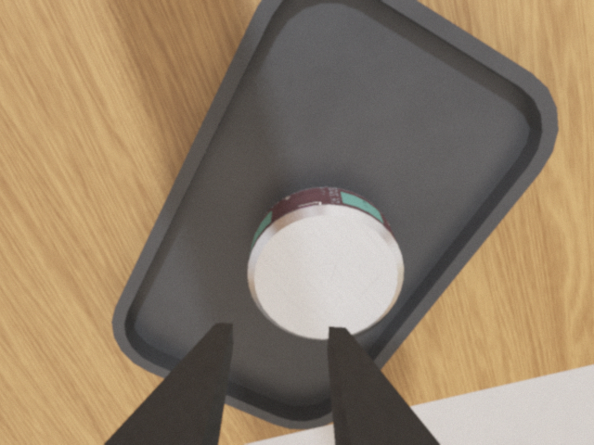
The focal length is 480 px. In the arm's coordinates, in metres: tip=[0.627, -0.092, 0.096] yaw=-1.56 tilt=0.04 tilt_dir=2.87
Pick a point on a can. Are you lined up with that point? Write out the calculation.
Can: pixel (324, 263)
Where the gripper would land: (290, 156)
Offset right in the image ≈ 0.020 m
Offset up in the image ≈ -0.048 m
Image right, in the arm's axes = (cos(yaw), sin(yaw)) = (cos(-1.56), sin(-1.56)) = (0.011, -1.000)
Image up, in the arm's axes = (-sin(yaw), cos(yaw)) = (1.000, 0.011)
Move = offset right × image right + offset up × image up = 0.020 × (0.011, -1.000) + (-0.048) × (1.000, 0.011) = (-0.048, -0.021) m
Goal = tip + move = (0.627, -0.092) + (-0.048, -0.021) = (0.579, -0.113) m
Distance to move = √((-0.048)² + (-0.021)²) = 0.052 m
Lined up (within 0.02 m)? 0.052 ≥ 0.02, so no
